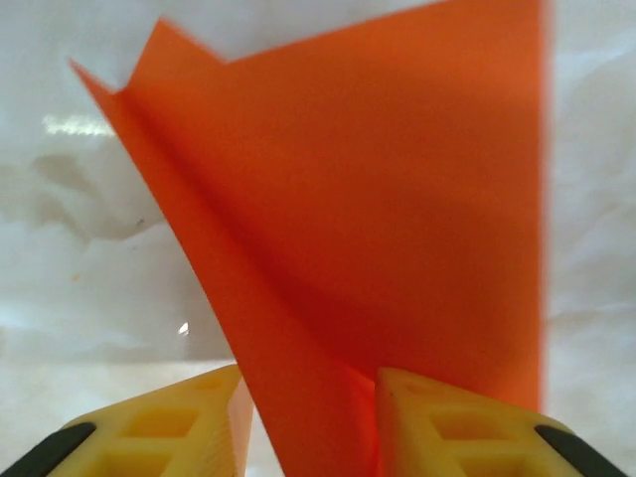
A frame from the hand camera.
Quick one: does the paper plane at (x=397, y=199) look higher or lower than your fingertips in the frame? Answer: higher
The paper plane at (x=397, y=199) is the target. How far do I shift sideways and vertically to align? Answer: 1.9 centimetres right, then 4.1 centimetres up
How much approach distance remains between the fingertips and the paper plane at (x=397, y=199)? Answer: 1.8 centimetres
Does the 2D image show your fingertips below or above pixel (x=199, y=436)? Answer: above
